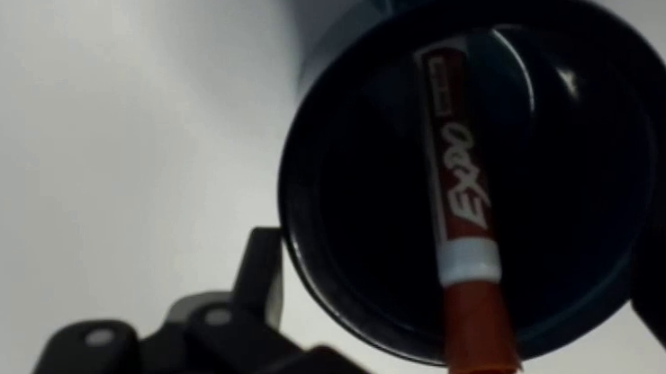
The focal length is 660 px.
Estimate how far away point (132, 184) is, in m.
0.251
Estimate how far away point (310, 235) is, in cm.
16.9
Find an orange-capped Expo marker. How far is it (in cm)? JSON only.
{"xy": [481, 355], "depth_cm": 16.2}
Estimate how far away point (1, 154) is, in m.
0.245
